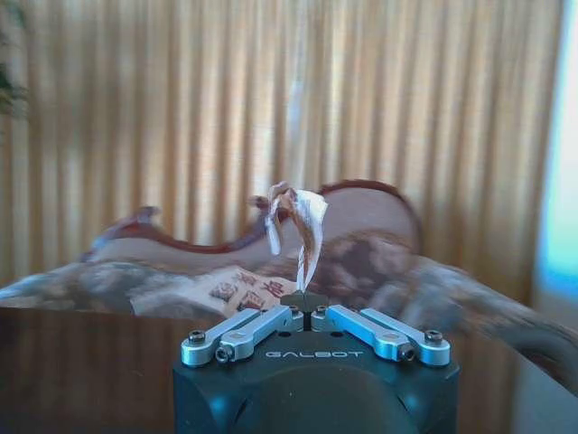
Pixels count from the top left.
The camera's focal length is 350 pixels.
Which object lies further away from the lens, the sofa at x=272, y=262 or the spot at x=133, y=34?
The spot at x=133, y=34
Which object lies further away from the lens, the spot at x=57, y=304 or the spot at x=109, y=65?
The spot at x=109, y=65
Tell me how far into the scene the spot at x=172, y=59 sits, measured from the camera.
Roughly 222 centimetres
